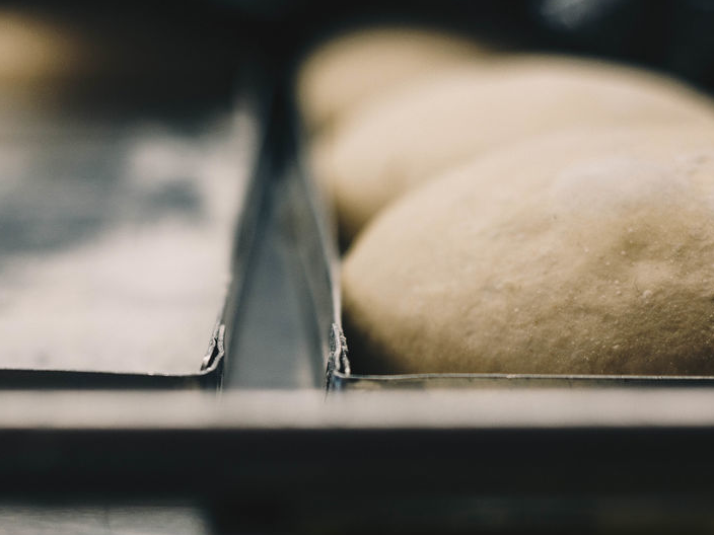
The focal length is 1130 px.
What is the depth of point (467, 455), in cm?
15.5
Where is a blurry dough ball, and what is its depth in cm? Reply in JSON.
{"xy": [489, 123], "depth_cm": 33.8}
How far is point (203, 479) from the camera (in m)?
0.16
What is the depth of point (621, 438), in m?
0.15
